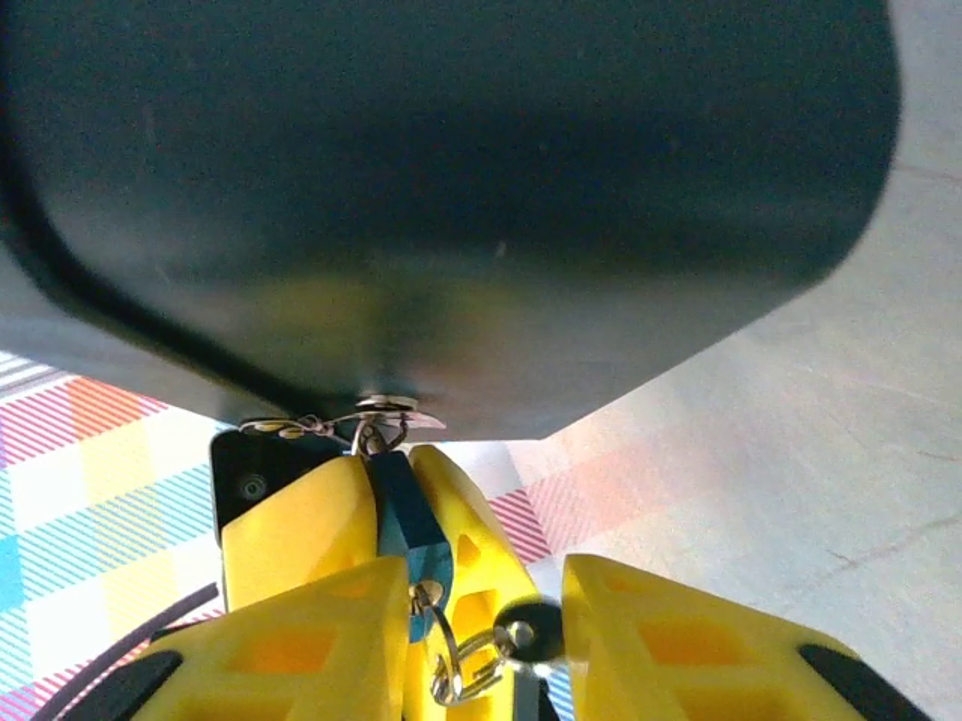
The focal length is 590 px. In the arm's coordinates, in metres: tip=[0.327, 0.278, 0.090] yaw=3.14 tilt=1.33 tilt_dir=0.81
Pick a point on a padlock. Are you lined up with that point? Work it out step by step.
Padlock: at (403, 527)
Where the gripper would land if lowered straight down: (914, 417)
Gap right in the picture ≈ -0.012 m
Gap up in the picture ≈ 0.001 m
Picture right, in the arm's axes = (cos(yaw), sin(yaw)) = (cos(3.14), sin(3.14)) = (-1.000, 0.002)
Picture up, in the arm's axes = (-sin(yaw), cos(yaw)) = (-0.002, -1.000)
Move = gap right · picture right + gap up · picture up = -0.012 · (-1.000, 0.002) + 0.001 · (-0.002, -1.000) = (0.012, -0.001) m
Goal = tip + move = (0.327, 0.278) + (0.012, -0.001) = (0.339, 0.277) m
Length of the move = √(0.012² + (-0.001)²) = 0.012 m
Lined up (within 0.02 m)? 0.012 < 0.02, so yes
